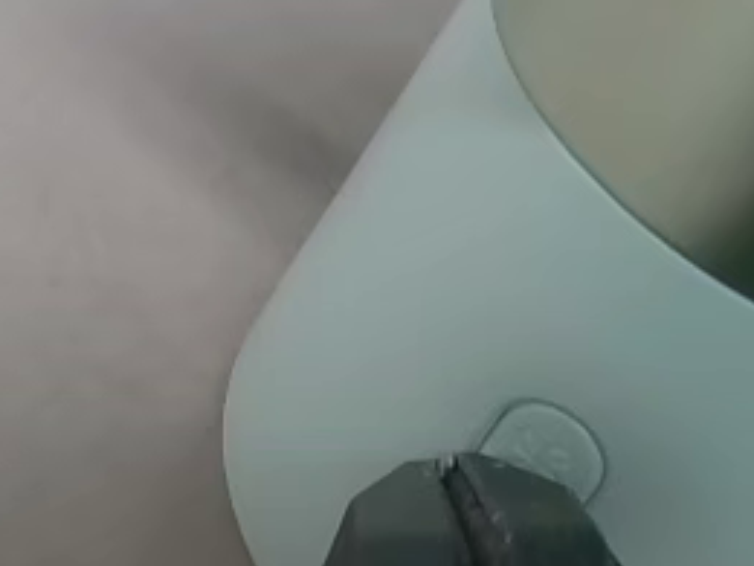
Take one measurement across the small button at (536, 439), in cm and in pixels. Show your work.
Actual size ≈ 1.0 cm
Opposite edges: (497, 421), (605, 471)
Apparent size = √((605 − 497)² + (471 − 421)²) = 119 px
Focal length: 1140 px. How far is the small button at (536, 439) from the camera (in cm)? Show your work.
Depth = focal length × actual size ÷ apparent size = 1140 × 1.0 ÷ 119 = 9.6 cm
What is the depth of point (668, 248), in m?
0.09
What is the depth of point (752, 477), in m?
0.10
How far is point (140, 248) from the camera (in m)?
0.15
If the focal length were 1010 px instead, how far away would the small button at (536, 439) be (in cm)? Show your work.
Depth = focal length × actual size ÷ apparent size = 1010 × 1.0 ÷ 119 = 8.5 cm
